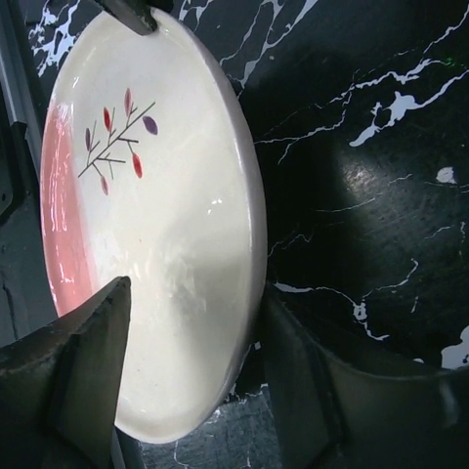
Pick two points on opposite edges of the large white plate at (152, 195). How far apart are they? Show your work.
Real size ≈ 17.1 cm
Opposite edges: (143, 37), (166, 441)
Size in the image = √((166 - 143)² + (441 - 37)²) = 405 px
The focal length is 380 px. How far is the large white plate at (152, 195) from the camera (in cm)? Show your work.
Depth = focal length × real size / size in the image = 380 × 17.1 / 405 = 16.0 cm
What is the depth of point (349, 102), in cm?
15.4
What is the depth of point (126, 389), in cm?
18.8
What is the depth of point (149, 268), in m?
0.17
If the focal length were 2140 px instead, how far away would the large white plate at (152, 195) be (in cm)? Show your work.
Depth = focal length × real size / size in the image = 2140 × 17.1 / 405 = 90.4 cm
